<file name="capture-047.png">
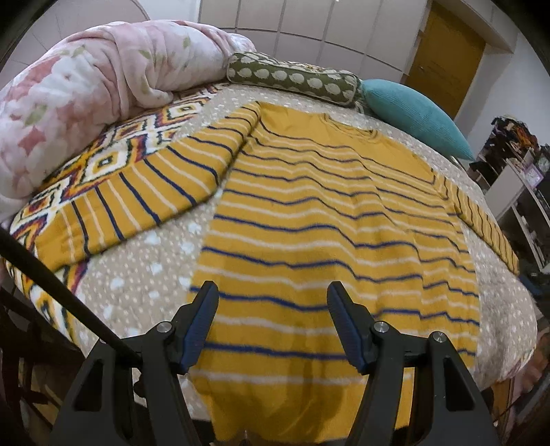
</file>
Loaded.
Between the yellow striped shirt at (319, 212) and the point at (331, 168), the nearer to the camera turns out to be the yellow striped shirt at (319, 212).
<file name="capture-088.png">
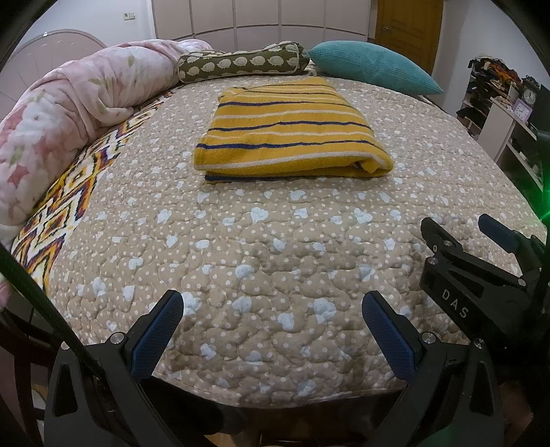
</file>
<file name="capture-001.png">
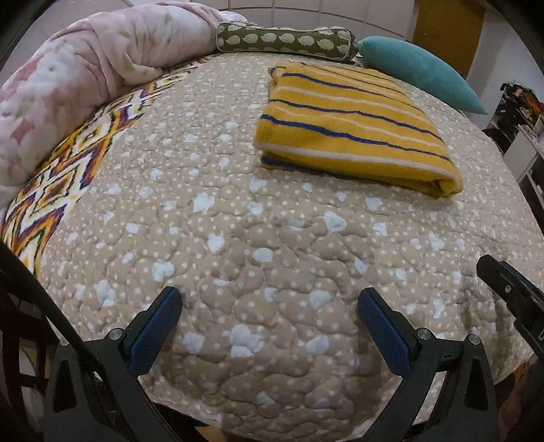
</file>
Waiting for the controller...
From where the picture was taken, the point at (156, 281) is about 107 mm away.
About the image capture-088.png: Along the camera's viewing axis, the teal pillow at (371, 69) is 409 mm out.
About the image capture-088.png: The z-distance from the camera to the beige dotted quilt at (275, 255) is 162 mm.
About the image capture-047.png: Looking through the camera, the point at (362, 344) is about 67 mm away.
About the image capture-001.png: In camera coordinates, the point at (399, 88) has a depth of 197 mm.
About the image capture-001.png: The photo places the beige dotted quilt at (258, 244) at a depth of 128 mm.
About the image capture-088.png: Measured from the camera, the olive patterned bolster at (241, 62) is 467 mm away.
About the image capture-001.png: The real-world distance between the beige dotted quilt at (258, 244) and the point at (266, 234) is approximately 10 mm.
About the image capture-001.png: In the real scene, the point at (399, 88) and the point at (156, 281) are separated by 341 mm, point to point.
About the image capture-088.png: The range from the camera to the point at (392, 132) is 294 mm.
